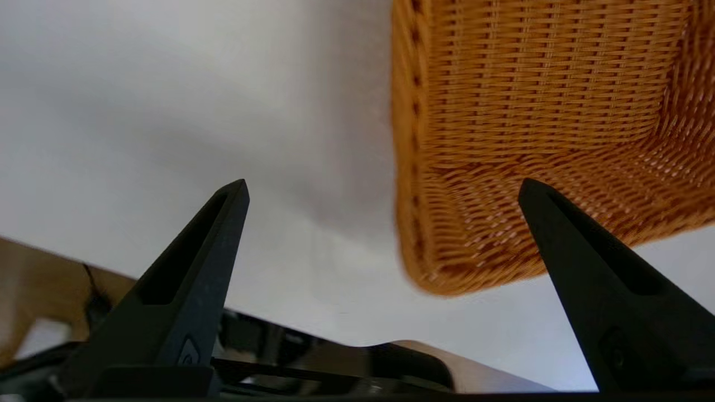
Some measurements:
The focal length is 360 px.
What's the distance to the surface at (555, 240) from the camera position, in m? Relative to the camera, the surface at (555, 240) sits at a depth of 0.102 m.
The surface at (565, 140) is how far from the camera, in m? The surface at (565, 140) appears at a camera distance of 0.270 m.
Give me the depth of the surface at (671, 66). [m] Looking through the camera, the surface at (671, 66) is about 0.265 m away.
